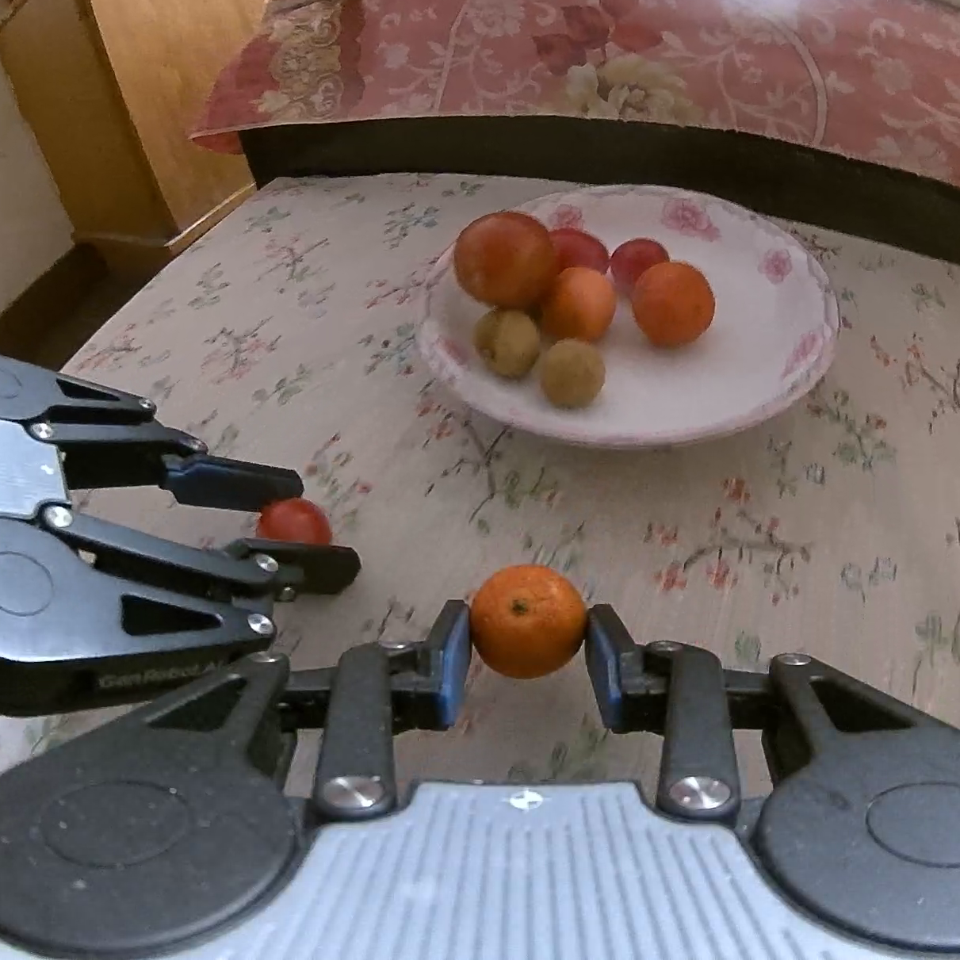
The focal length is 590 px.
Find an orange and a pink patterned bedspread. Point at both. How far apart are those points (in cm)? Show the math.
Orange: pixel (525, 614), depth: about 13.5 cm
Pink patterned bedspread: pixel (856, 66), depth: about 22.4 cm
Gap across the image: about 31.3 cm
Depth gap = 22.4 - 13.5 = 8.9 cm
Distance = sqrt(gap across the image^2 + depth gap^2) = sqrt(31.3^2 + 8.9^2) = 32.5 cm
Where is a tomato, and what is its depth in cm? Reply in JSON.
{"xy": [301, 522], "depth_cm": 19.4}
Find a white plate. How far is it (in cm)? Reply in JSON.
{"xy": [767, 346], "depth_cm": 23.8}
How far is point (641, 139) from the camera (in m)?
0.31
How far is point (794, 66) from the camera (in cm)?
24.2
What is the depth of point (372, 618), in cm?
20.1
